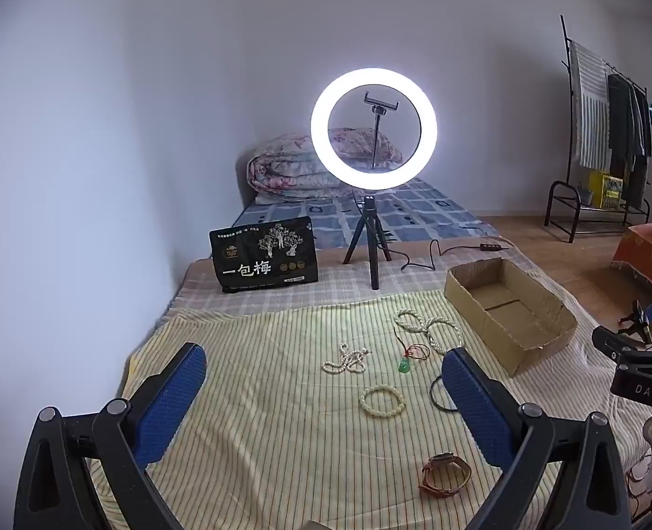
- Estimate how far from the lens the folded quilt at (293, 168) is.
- Approx. 1265mm.
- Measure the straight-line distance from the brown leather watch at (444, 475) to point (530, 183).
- Approx. 2316mm.
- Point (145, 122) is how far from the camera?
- Approx. 504mm.
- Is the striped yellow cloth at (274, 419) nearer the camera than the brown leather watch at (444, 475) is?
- No.
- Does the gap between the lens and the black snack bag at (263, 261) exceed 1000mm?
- No.
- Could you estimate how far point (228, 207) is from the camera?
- Approx. 1120mm.
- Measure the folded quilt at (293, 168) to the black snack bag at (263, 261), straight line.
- Approx. 771mm.
